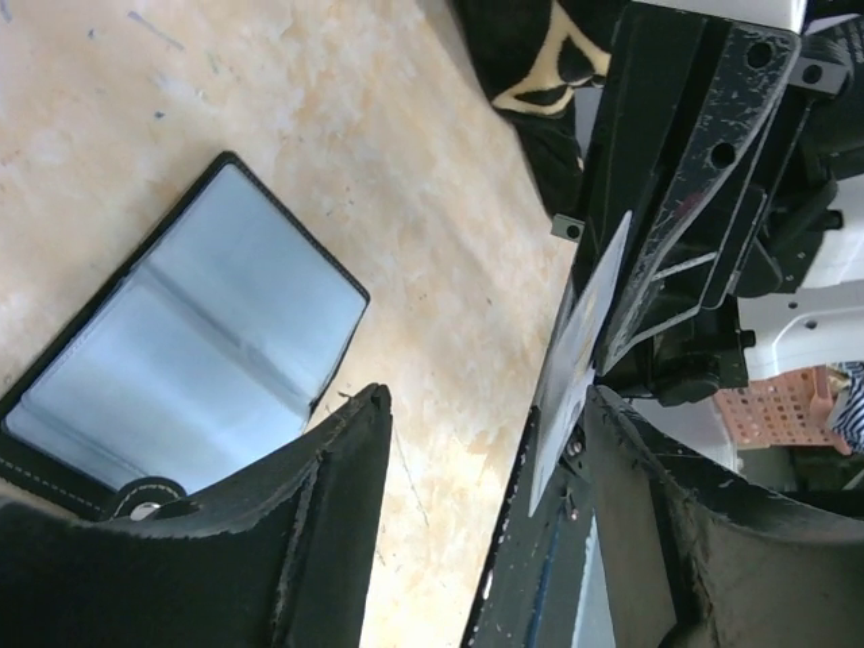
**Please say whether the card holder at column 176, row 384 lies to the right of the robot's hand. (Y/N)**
N

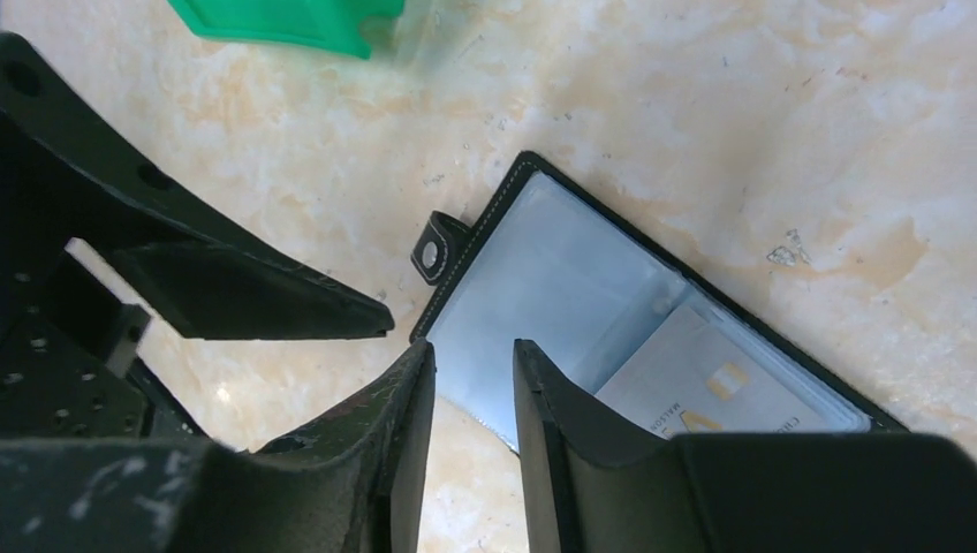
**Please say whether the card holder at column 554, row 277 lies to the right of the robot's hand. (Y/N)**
Y

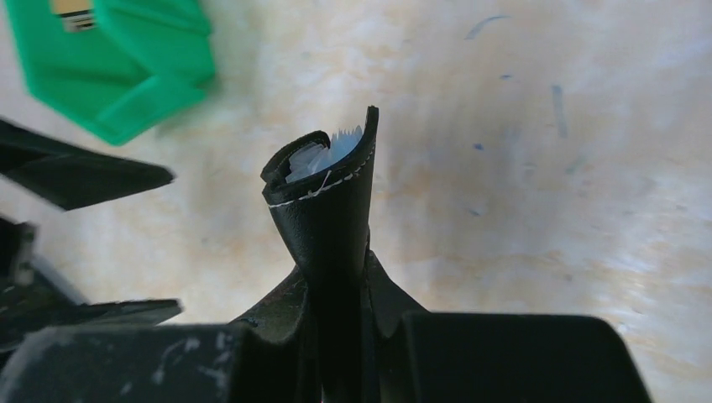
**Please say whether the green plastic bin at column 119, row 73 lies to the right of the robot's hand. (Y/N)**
N

